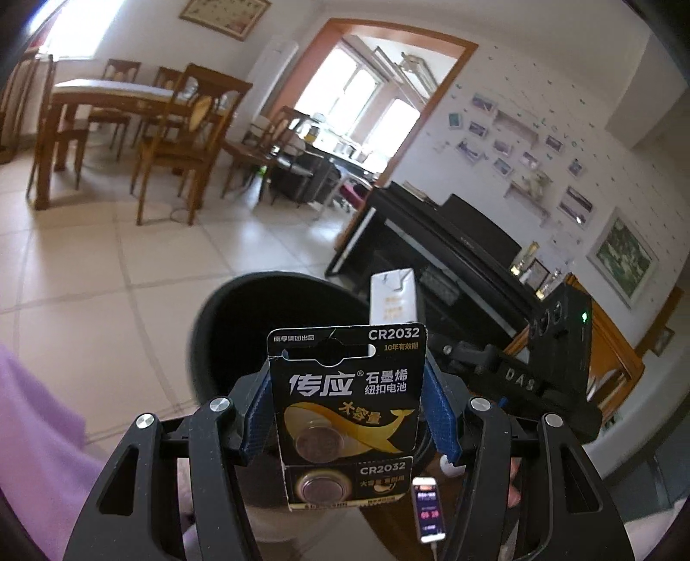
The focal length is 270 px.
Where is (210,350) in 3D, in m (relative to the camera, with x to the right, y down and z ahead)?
(-0.111, 0.050, 0.194)

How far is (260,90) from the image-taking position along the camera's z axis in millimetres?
2306

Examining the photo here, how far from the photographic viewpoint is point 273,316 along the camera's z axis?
304 mm

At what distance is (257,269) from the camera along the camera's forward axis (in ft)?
5.088

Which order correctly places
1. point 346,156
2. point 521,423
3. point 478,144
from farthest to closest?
point 346,156
point 478,144
point 521,423

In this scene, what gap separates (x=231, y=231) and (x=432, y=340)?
1.819 meters

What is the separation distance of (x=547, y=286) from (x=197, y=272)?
235.8 centimetres

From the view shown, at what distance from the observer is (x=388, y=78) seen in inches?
133.73

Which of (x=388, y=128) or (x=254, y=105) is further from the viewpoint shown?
(x=388, y=128)

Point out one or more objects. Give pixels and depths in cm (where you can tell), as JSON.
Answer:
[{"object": "wooden dining table", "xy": [108, 93]}, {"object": "black piano", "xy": [453, 242], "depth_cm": 147.8}, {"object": "lit phone", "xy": [427, 514]}, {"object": "flat coin-battery card", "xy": [345, 414], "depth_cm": 9.9}, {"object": "purple-draped worktop", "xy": [30, 432]}]

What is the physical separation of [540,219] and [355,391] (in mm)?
2179

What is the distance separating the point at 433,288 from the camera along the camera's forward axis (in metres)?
1.445

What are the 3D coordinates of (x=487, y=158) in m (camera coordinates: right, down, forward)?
(1.085, -1.008, 1.662)

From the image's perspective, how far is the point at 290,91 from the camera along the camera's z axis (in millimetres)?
2563

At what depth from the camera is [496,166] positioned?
1651 millimetres

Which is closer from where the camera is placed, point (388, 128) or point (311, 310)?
point (311, 310)

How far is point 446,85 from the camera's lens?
1.634m

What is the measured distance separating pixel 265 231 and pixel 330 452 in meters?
2.048
